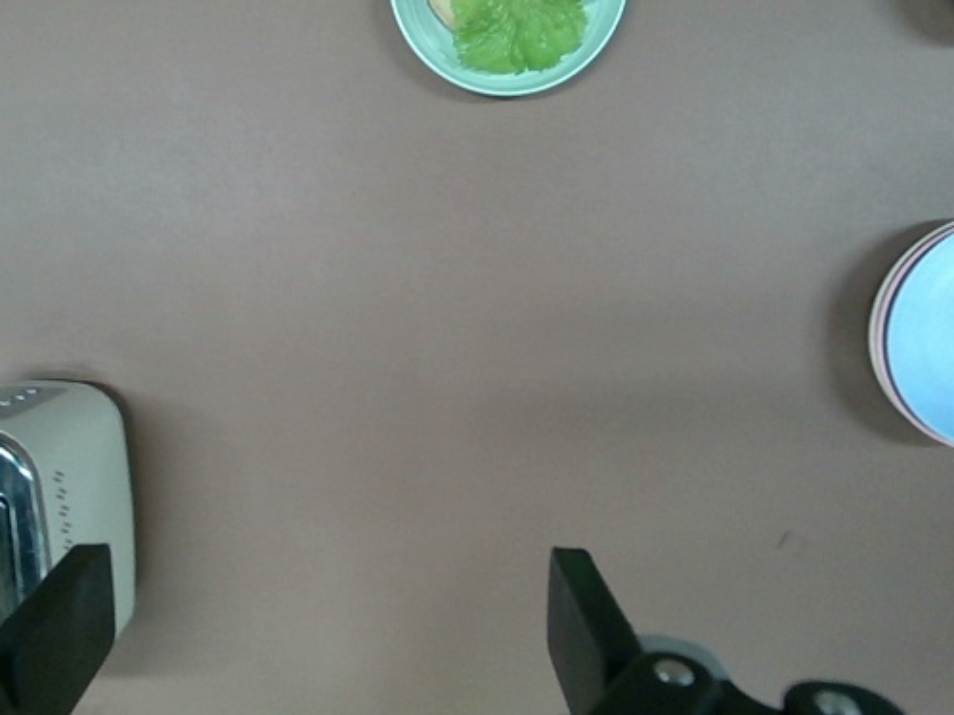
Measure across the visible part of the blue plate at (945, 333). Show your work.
True size ≈ 15.9 cm
Edges: (933, 247), (933, 434)
Apparent size = 434 − 247 = 187 px
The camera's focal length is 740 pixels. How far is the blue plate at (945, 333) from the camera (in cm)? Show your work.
Distance from the camera = focal length × true size ÷ apparent size = 740 × 15.9 ÷ 187 = 62.9 cm
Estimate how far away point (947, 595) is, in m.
0.678
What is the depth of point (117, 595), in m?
0.649
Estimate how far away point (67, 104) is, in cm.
65.9
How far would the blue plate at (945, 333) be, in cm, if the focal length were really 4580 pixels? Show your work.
Distance from the camera = focal length × true size ÷ apparent size = 4580 × 15.9 ÷ 187 = 389.4 cm
